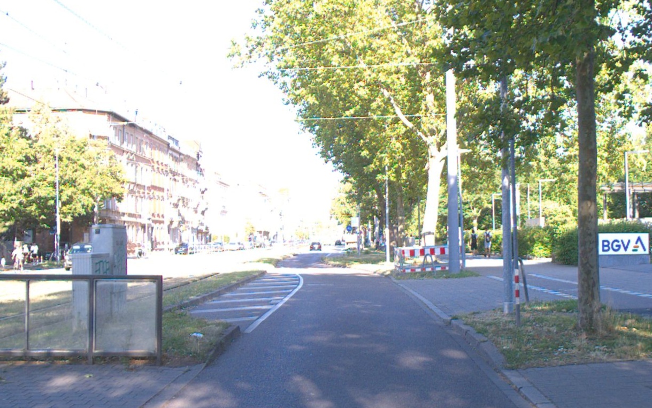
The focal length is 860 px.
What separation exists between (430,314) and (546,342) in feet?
19.4

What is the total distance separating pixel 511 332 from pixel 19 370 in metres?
6.30

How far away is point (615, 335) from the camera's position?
435 inches

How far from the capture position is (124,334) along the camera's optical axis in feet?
39.0

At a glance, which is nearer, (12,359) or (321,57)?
(12,359)

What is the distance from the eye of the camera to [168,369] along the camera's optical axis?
369 inches

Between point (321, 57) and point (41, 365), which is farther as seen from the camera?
point (321, 57)

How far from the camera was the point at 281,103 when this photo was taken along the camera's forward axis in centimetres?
3886

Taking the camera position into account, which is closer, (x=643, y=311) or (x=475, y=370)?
(x=475, y=370)

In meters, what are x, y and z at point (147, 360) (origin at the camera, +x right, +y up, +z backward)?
(-1.97, -1.65, -9.65)

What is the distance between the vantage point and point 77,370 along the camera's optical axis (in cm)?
914

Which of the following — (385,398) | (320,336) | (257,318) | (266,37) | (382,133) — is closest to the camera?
(385,398)

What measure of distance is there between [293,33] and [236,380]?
93.5ft

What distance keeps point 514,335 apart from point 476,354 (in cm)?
100

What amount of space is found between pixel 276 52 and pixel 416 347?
26.7 meters

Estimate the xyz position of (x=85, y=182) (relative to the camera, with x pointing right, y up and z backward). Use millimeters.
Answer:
(-19401, 1677, -71266)

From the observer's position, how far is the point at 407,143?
1749 inches

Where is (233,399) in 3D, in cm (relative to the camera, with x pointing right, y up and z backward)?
(-82, -167, -775)

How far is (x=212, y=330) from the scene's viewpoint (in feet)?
38.0

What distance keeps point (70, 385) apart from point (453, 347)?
4.88 metres

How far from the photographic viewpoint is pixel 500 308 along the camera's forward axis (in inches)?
639

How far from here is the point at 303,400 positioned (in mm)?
7732

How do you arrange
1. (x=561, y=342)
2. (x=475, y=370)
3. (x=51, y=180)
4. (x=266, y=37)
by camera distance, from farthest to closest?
1. (x=51, y=180)
2. (x=266, y=37)
3. (x=561, y=342)
4. (x=475, y=370)
